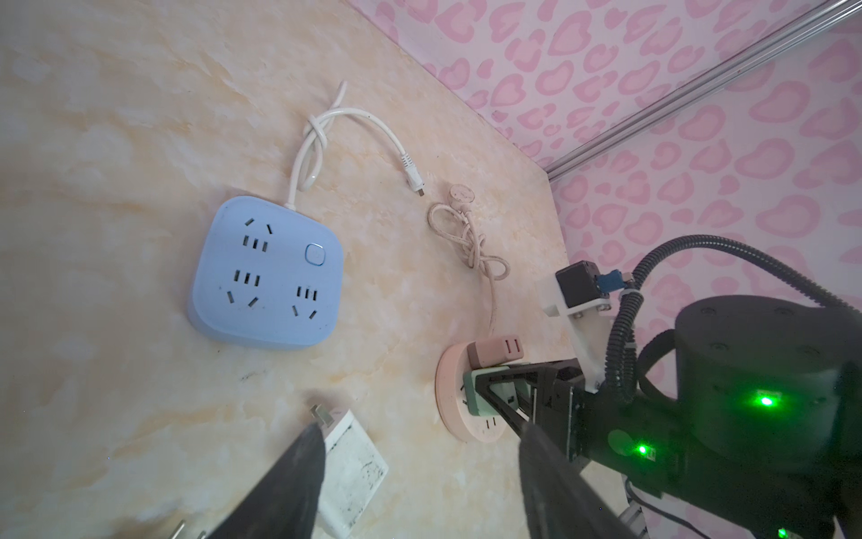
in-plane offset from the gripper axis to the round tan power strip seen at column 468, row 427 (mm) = right by 48, then down by 185
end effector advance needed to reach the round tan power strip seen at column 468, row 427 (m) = 0.142
